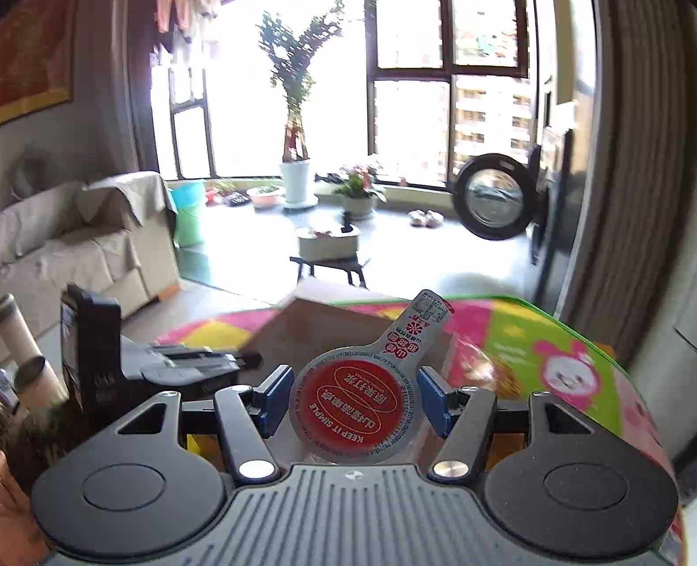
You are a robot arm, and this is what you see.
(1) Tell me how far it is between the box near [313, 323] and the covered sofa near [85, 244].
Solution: The distance is about 134 cm.
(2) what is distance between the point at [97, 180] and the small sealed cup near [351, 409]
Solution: Roughly 200 cm in a straight line.
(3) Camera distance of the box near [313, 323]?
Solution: Somewhere near 39 cm.
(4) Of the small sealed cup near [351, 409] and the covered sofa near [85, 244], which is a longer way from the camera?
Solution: Looks like the covered sofa.
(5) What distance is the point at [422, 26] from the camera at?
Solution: Roughly 204 cm from the viewpoint.
